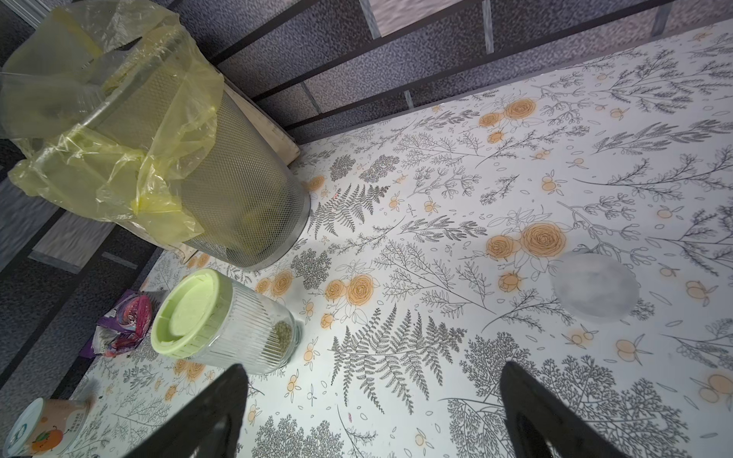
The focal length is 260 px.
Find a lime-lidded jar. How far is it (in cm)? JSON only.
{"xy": [217, 325], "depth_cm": 23.6}
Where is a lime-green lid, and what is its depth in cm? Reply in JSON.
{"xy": [194, 309], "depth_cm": 25.1}
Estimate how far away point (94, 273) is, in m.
0.579
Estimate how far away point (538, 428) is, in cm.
7.7
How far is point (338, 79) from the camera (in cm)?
52.0
